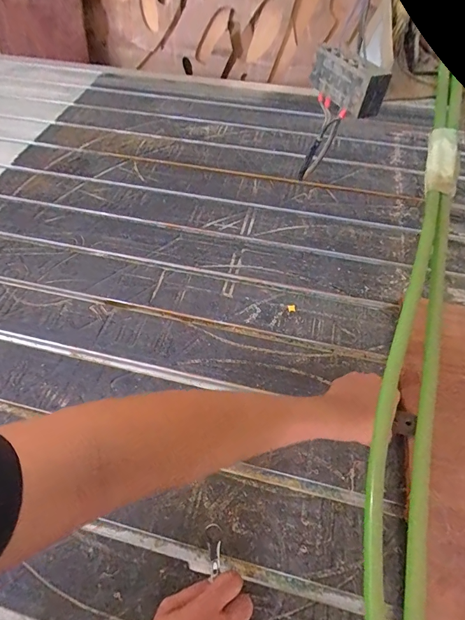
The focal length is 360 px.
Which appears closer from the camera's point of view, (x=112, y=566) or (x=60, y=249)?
(x=112, y=566)

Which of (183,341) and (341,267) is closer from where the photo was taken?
(183,341)

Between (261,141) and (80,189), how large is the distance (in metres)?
0.447

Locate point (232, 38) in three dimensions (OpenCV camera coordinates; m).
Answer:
(-0.002, -1.135, 1.512)

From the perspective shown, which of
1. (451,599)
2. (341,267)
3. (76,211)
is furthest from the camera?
(76,211)

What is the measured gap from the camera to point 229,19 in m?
1.469

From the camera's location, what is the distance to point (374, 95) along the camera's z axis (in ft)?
0.669

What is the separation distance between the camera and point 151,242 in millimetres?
687

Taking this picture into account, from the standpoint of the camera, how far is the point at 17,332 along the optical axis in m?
0.557

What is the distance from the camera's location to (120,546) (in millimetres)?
391

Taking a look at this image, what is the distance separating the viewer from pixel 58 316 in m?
0.573

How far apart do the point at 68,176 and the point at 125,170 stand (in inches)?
5.17

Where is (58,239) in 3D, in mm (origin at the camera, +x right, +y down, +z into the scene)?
(-335, -135, 682)

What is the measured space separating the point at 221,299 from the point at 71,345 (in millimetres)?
246

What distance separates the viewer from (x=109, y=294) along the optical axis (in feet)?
1.966

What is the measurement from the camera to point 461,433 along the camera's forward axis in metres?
0.459

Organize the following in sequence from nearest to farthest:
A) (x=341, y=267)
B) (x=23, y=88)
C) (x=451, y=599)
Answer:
(x=451, y=599)
(x=341, y=267)
(x=23, y=88)

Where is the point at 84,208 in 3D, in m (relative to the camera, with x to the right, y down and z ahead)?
(-0.317, -0.218, 0.760)

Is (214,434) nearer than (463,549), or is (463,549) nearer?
(214,434)

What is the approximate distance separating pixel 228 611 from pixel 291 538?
10.1 cm

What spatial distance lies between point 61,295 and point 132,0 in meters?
1.485

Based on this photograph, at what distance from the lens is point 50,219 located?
0.723 metres

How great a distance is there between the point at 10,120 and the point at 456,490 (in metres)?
1.257
